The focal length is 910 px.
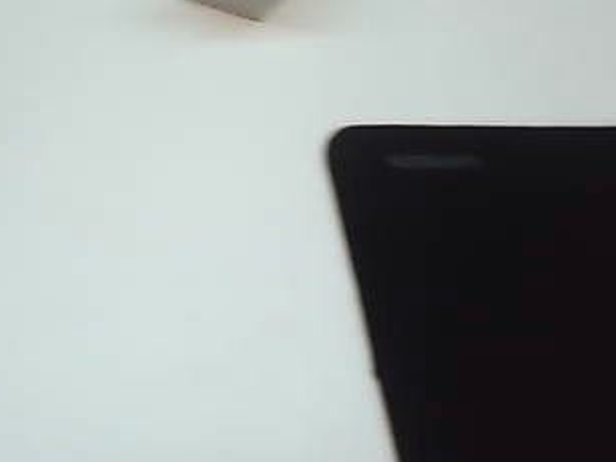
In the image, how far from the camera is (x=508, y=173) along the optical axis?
36.6 centimetres

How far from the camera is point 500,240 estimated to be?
341mm

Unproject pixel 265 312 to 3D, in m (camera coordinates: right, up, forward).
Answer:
(-0.014, -0.027, 0.307)

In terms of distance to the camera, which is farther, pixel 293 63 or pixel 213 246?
pixel 293 63

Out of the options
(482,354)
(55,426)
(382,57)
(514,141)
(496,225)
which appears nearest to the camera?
(55,426)

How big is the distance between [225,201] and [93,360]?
0.084 metres

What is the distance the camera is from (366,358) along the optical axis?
30.0cm

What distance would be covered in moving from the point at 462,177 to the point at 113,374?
15.7 cm

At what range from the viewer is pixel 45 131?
0.354 m

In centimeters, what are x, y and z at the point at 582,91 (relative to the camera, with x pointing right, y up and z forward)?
(12.0, 6.2, 41.1)

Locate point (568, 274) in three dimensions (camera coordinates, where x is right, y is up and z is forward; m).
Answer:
(0.091, -0.015, 0.333)

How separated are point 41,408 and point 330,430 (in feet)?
0.285

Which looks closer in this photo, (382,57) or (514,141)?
(514,141)

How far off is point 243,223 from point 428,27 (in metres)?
0.159

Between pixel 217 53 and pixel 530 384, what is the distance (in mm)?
196

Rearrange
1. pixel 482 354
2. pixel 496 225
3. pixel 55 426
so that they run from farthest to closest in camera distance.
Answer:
pixel 496 225, pixel 482 354, pixel 55 426

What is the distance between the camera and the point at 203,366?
0.951 feet

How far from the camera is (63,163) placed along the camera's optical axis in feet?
1.126

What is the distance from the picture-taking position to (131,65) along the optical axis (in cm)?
38.9

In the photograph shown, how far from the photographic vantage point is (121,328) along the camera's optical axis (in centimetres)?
29.6

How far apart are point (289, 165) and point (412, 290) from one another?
0.073 m

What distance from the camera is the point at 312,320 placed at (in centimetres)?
30.7

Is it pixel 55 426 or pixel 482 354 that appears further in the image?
pixel 482 354
